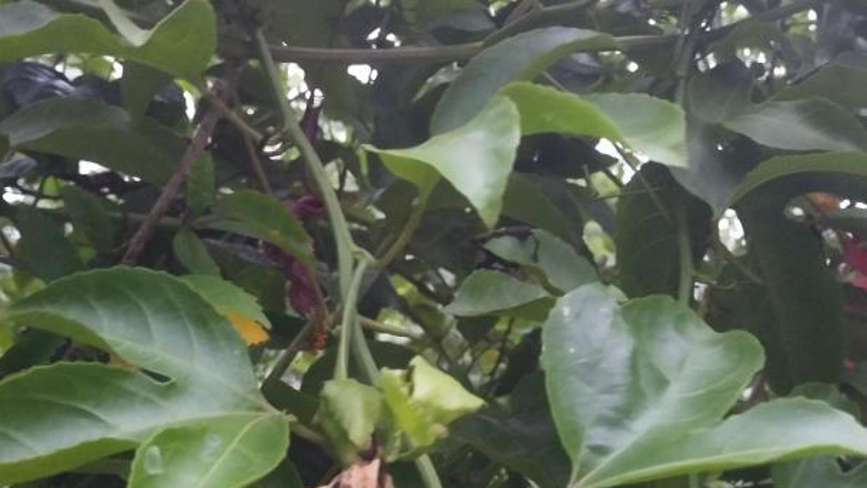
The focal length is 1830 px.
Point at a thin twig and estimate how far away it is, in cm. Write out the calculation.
Pixel: (171, 187)
Edges: (126, 263), (216, 113)
Size in pixels = √((216 - 126)² + (263 - 113)²) = 175 px
Physical size ≈ 5.7 cm
Depth = focal length × physical size / size in pixels = 1830 × 5.7 / 175 = 59.6 cm
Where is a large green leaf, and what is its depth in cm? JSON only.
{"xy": [70, 32], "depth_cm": 52.8}
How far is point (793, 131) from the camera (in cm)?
59.2
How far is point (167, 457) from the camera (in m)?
0.456
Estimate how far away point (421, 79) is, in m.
0.682
